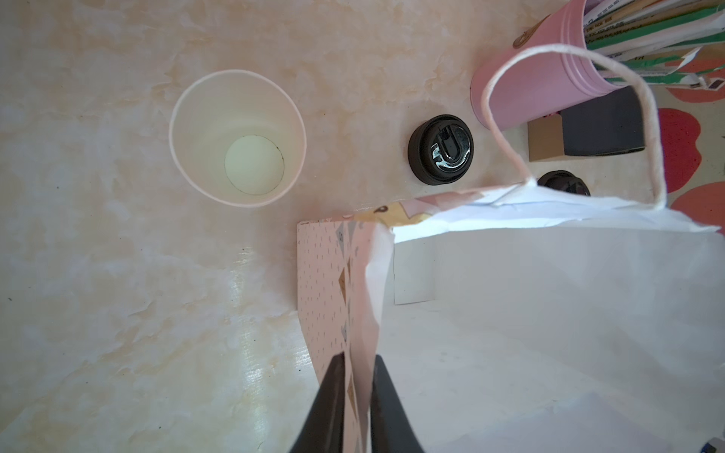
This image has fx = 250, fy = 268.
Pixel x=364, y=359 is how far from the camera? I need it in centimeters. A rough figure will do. 8 centimeters
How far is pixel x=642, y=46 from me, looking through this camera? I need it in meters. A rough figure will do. 0.27 meters
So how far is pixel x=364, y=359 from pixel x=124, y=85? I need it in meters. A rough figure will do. 0.36 meters
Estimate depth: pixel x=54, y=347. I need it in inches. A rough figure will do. 10 inches
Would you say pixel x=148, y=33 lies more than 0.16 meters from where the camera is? yep
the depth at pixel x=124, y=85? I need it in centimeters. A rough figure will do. 27 centimeters
